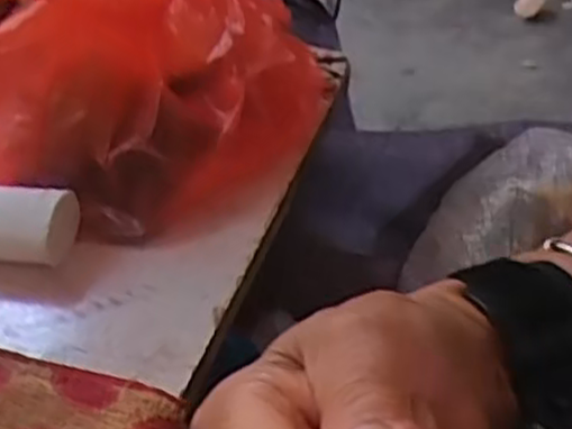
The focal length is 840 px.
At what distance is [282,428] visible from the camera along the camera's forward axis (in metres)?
0.21

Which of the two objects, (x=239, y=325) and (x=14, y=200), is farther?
(x=239, y=325)

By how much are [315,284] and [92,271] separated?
24.7 centimetres

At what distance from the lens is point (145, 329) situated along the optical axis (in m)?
0.37

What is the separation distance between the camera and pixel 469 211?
0.69 metres

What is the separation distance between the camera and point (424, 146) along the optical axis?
713mm

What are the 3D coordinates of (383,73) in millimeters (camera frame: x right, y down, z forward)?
(156, -225, 1326)

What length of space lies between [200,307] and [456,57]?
3.267ft

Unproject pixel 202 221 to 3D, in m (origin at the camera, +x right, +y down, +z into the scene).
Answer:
(-0.041, 0.004, 0.407)

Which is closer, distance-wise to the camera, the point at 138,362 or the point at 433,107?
the point at 138,362

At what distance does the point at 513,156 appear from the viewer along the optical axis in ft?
2.33

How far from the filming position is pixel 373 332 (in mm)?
222

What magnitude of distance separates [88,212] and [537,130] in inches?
17.50

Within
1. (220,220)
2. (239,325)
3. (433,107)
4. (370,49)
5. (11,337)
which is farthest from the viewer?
(370,49)

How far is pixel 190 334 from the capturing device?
0.36 metres

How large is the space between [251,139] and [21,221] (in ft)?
0.40

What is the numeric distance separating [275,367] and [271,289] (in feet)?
1.18

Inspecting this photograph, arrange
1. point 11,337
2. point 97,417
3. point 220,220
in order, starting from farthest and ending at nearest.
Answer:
point 220,220 > point 11,337 > point 97,417

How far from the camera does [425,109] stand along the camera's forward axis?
1214 millimetres

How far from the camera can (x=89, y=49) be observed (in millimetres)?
422

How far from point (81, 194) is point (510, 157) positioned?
418 mm

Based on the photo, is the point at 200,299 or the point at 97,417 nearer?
the point at 97,417

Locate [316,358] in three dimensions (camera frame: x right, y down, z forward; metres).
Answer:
(0.008, 0.040, 0.231)
